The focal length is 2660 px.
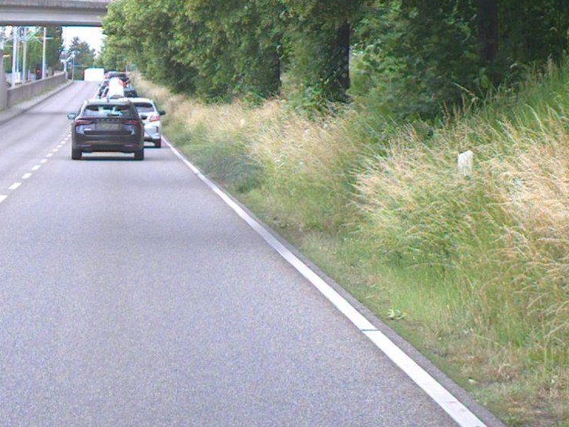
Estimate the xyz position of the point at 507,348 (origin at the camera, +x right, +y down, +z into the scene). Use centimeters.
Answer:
(132, 79, 1586)

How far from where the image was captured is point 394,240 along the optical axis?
24732 mm

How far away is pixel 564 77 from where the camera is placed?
2642 centimetres

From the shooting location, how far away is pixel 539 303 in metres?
16.9

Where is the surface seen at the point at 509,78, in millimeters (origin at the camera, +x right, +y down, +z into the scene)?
(2345, -1400, 27885)

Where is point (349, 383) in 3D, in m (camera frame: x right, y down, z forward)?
(0.35, 0.91, 14.41)

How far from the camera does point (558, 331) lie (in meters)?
16.6

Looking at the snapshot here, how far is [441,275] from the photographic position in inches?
826

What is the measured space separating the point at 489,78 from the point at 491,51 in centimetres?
45

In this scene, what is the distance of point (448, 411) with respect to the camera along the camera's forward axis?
516 inches

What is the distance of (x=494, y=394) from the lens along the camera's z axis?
13914 millimetres

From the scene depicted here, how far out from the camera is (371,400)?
1355 cm

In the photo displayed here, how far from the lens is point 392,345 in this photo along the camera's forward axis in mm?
16503
